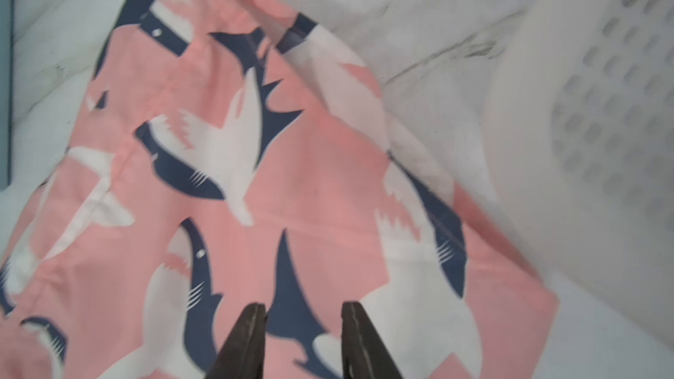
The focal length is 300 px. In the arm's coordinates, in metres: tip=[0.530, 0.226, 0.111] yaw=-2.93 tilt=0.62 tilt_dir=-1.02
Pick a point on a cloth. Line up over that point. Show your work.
Cloth: at (233, 188)
Where the gripper would land: (339, 261)
Gap right in the picture ~ -0.065 m
Gap up in the picture ~ 0.039 m
Picture right, in the arm's axes = (cos(yaw), sin(yaw)) = (cos(-2.93), sin(-2.93)) = (-0.978, -0.210)
Picture up, in the arm's axes = (-sin(yaw), cos(yaw)) = (0.210, -0.978)
Move = gap right * picture right + gap up * picture up = -0.065 * (-0.978, -0.210) + 0.039 * (0.210, -0.978) = (0.072, -0.024) m
Target = tip + move = (0.530, 0.226) + (0.072, -0.024) = (0.602, 0.202) m
Distance to move = sqrt(0.072**2 + (-0.024)**2) = 0.076 m
Already lined up (within 0.02 m)? 0.076 >= 0.02, so no
